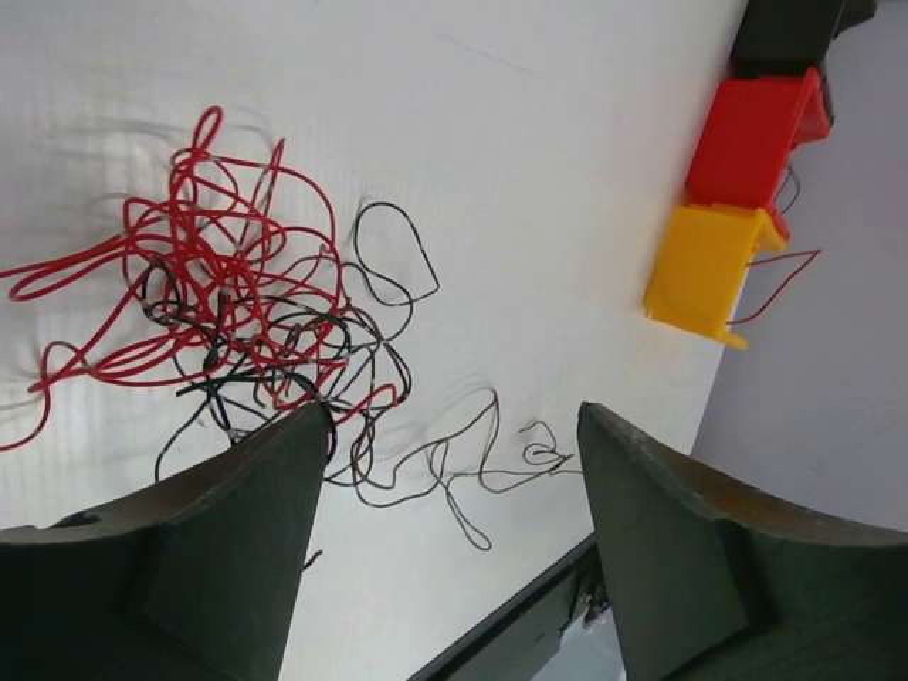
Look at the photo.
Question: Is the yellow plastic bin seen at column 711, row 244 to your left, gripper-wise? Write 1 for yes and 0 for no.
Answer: 0

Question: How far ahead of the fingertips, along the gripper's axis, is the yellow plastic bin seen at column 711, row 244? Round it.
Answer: Roughly 31 cm.

